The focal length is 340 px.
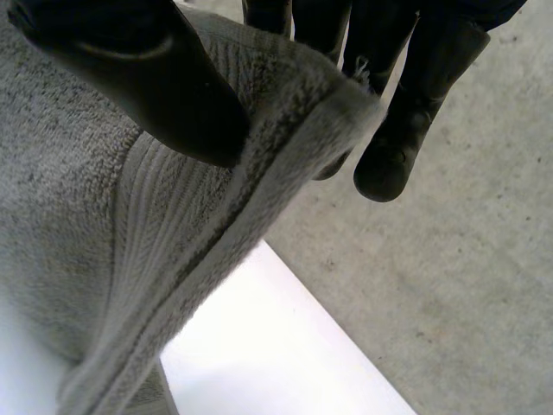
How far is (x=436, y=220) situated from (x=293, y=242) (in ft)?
0.947

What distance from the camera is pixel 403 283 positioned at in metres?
0.619

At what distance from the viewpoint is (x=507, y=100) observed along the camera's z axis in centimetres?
54.7

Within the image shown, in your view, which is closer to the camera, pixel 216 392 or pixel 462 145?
pixel 216 392

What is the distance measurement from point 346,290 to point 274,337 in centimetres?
18.9

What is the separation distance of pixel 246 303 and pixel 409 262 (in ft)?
0.986

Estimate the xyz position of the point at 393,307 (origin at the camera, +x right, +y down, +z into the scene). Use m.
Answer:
(0.222, 0.190, 0.626)

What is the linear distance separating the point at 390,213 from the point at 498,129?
221 millimetres

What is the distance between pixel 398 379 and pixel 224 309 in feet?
1.143

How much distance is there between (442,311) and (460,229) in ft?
0.475

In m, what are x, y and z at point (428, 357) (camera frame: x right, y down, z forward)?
(0.271, 0.268, 0.592)

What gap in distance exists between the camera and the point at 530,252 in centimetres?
52.4

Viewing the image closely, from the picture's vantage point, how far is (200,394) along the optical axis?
0.424 metres

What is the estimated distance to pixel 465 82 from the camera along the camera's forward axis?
580mm

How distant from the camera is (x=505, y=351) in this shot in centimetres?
53.5

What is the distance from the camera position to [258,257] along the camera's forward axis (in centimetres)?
70.4

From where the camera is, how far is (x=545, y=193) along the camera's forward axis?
51.7 cm

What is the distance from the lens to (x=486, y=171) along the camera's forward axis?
55.9 centimetres

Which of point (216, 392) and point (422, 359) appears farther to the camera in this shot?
point (422, 359)

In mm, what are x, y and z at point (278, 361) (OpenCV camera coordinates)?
(8, 246, 530)
